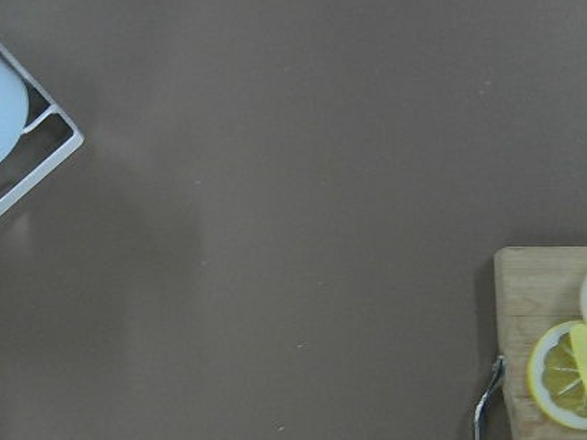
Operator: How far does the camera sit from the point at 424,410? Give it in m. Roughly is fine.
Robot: Approx. 0.39 m.
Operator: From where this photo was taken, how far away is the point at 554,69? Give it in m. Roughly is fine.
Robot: Approx. 0.44 m.
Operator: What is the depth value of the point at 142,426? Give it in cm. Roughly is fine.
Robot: Approx. 39 cm.
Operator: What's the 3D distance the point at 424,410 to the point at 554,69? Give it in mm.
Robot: Approx. 231 mm.
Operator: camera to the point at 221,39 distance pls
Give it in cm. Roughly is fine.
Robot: Approx. 45 cm.
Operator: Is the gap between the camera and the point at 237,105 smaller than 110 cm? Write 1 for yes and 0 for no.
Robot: 1
